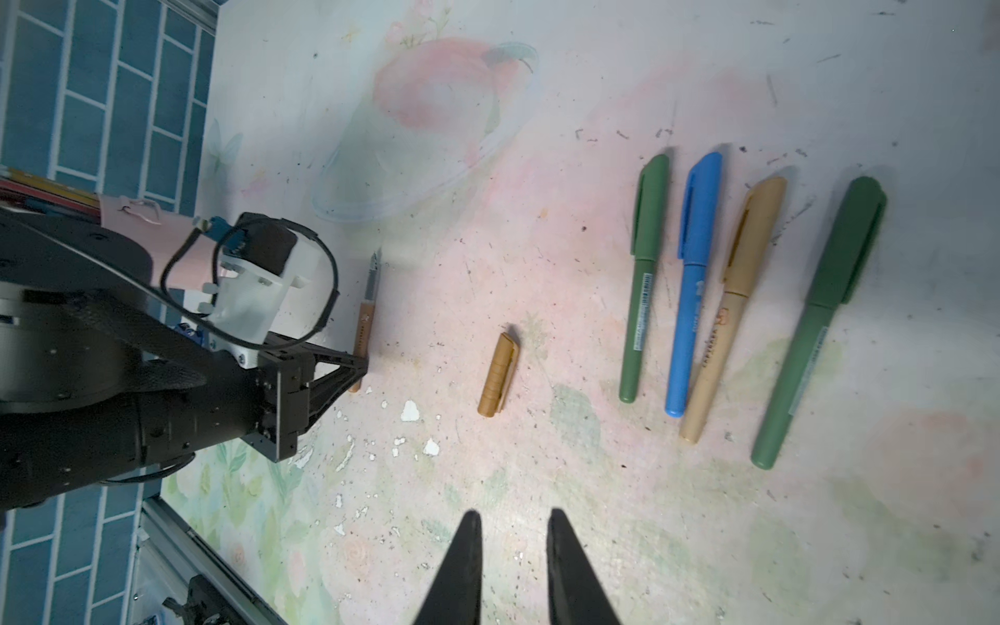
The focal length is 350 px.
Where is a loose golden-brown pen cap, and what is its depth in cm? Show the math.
Position in the image: (497, 376)
Opposite edges: (488, 417), (512, 336)
Apparent span = √((512 − 488)² + (417 − 336)²) = 84 px
Actual span ≈ 5.9 cm
Distance from the camera = focal length × actual span ÷ apparent span = 350 × 5.9 ÷ 84 = 24.6 cm
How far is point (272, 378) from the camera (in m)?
0.22
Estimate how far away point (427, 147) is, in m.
0.31
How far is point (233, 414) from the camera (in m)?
0.21
